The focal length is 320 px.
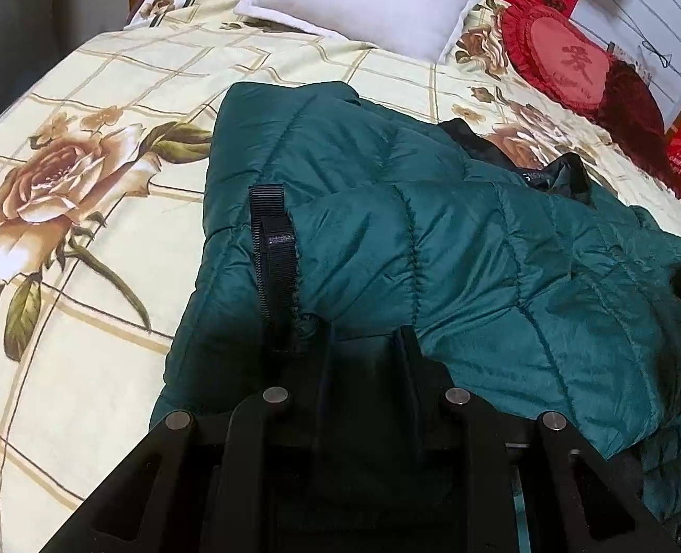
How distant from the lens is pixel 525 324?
0.12 metres

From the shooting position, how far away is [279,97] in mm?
159

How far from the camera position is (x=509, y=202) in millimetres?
153

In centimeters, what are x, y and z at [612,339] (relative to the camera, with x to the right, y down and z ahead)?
(14.1, 3.6, 12.2)

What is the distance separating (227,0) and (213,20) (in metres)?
0.09

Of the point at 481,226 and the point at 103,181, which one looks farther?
the point at 103,181

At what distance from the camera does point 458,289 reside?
0.417 feet

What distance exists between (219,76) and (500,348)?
0.35m

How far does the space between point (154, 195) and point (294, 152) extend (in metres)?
0.11

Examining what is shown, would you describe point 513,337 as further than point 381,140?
No

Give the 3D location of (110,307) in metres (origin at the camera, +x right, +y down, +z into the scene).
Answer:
(-0.124, 0.018, 0.140)

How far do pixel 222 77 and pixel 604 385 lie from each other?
0.40m

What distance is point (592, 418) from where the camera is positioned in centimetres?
10.4

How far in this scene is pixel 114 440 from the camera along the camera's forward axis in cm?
10.6

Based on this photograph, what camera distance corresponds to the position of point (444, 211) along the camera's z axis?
0.13 metres

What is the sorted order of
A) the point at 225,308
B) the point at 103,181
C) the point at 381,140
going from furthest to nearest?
the point at 103,181 > the point at 381,140 > the point at 225,308

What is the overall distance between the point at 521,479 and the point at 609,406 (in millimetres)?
94

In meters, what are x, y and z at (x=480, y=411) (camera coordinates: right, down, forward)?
(0.035, 0.035, 0.072)

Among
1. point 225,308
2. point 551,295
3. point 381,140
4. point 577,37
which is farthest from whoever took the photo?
point 577,37

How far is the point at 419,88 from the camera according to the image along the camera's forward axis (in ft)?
1.15

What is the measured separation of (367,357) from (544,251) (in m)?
0.11

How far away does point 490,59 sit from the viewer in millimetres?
602

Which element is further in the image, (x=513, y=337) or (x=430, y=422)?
(x=513, y=337)
